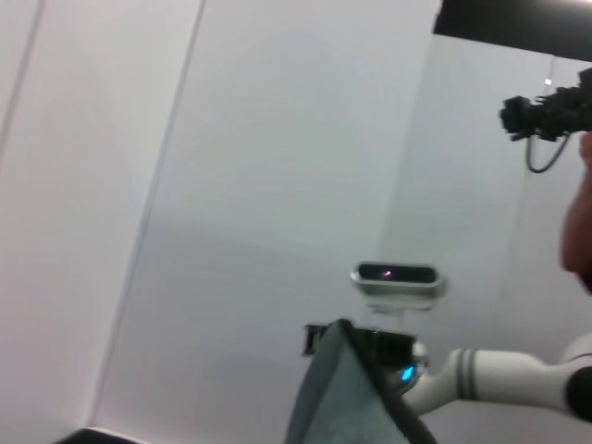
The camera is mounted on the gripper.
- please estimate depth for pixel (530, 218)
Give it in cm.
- Looks like 147.5 centimeters.
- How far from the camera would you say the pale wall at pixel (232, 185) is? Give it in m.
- Approximately 0.916 meters.
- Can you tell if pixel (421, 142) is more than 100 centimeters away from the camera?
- yep
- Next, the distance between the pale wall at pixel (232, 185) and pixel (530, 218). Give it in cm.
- I get 91.1 centimeters.
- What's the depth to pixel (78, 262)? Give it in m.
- Somewhere near 0.752 meters.
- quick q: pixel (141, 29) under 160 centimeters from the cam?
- yep
